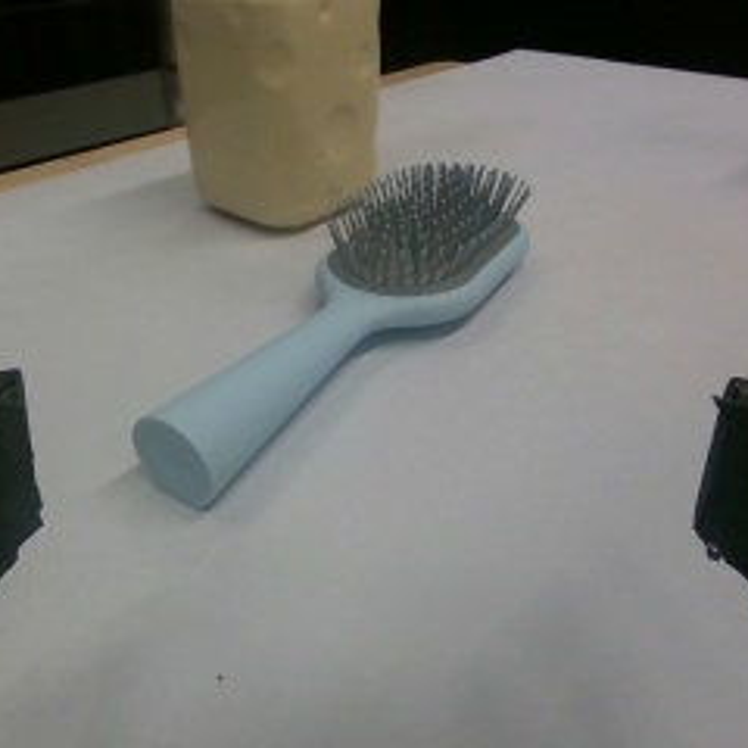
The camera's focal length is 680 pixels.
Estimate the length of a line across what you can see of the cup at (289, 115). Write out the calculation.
Actual span ≈ 10.3 cm
Endpoints: (182, 115), (378, 115)
Span in pixels = 378 - 182 = 196 px
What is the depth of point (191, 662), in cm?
15.8
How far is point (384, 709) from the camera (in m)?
0.148
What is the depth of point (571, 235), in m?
0.340
